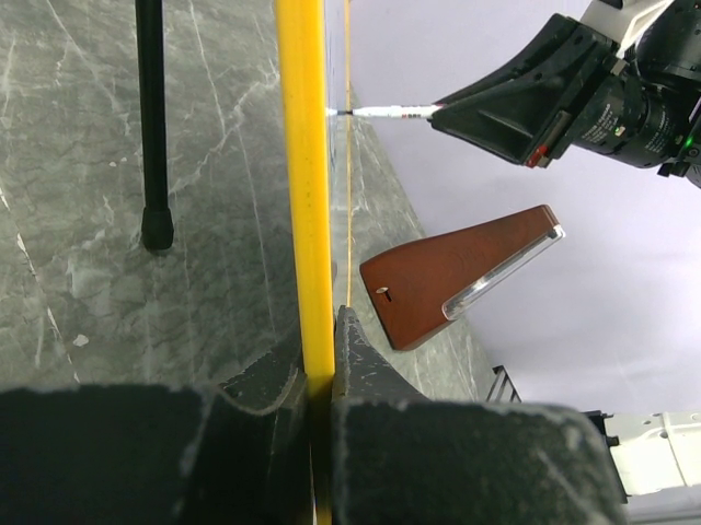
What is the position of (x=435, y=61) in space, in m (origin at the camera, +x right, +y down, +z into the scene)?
(0.145, -0.344, 0.719)

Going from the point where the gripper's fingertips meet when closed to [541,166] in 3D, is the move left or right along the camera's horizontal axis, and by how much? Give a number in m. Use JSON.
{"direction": "right", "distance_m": 0.159}

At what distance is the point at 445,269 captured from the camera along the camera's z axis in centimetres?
43.5

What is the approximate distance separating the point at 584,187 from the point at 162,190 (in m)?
0.616

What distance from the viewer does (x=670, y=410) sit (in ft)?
2.102

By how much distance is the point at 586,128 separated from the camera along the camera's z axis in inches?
12.85

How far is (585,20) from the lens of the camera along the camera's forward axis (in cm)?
31.0

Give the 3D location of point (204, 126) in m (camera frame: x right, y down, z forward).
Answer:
(-0.125, -0.120, 0.369)

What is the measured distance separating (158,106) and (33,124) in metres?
0.078

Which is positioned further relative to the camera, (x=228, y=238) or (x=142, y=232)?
(x=228, y=238)

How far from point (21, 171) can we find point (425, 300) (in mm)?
345

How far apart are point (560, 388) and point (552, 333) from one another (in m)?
0.097

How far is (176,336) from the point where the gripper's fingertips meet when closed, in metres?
0.149

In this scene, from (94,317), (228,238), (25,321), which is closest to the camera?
(25,321)

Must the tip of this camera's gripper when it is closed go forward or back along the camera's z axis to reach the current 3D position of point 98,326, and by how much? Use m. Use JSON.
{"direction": "forward", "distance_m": 0.074}

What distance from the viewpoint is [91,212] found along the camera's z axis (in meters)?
0.248

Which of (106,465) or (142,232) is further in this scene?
(142,232)

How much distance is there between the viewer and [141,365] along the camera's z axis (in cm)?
23.3

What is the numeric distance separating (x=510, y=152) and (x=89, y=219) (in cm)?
30.3

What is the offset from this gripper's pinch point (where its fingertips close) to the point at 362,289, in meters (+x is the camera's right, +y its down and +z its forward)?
(0.020, 0.009, 0.321)

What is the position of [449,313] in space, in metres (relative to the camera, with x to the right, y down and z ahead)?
(0.104, 0.050, 0.442)

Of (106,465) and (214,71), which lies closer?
(106,465)

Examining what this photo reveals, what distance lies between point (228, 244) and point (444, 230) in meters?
0.500

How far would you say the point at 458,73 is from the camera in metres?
0.705

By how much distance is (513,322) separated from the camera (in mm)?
725

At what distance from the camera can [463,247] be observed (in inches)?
16.88

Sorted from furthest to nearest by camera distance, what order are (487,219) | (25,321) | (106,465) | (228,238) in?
(487,219)
(228,238)
(25,321)
(106,465)
